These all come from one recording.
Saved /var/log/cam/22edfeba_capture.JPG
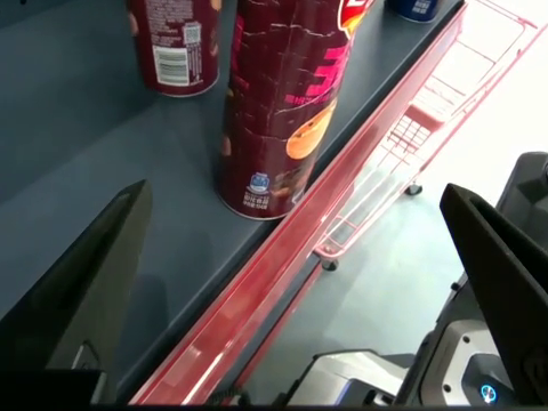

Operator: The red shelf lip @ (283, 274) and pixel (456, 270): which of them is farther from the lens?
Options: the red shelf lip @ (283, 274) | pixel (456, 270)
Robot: pixel (456, 270)
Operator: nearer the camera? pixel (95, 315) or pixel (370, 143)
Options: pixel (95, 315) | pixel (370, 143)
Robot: pixel (95, 315)
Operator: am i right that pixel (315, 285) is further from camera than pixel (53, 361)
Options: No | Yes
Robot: Yes
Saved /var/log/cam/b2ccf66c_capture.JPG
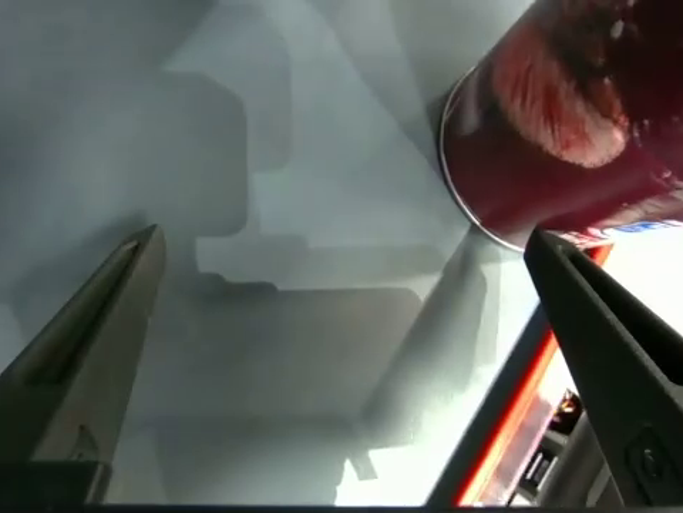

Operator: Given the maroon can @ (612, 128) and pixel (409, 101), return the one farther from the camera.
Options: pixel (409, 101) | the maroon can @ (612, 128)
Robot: pixel (409, 101)
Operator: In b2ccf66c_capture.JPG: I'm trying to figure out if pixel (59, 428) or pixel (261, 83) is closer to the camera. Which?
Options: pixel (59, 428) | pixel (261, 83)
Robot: pixel (59, 428)
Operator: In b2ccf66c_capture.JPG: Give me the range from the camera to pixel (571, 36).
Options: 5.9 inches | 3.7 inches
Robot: 3.7 inches
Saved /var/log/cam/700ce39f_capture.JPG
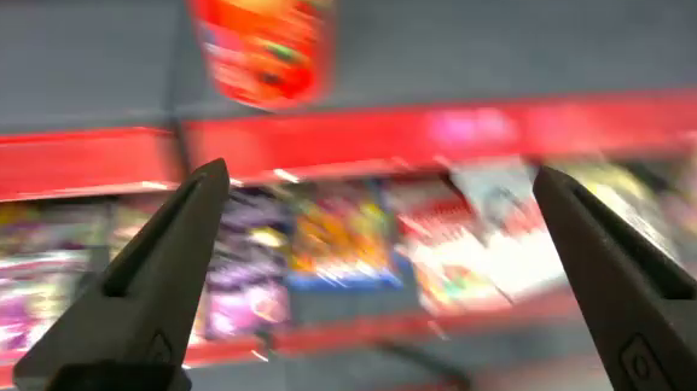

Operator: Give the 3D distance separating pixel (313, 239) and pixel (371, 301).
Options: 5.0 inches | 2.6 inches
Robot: 5.0 inches
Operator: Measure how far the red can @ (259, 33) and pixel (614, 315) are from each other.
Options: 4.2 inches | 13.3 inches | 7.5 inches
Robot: 7.5 inches
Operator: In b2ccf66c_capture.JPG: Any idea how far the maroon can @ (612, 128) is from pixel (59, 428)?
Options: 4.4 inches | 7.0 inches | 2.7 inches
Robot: 4.4 inches
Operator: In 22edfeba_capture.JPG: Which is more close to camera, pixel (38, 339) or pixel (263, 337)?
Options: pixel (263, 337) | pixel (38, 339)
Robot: pixel (38, 339)
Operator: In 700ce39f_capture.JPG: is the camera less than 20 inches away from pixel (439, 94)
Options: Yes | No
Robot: Yes
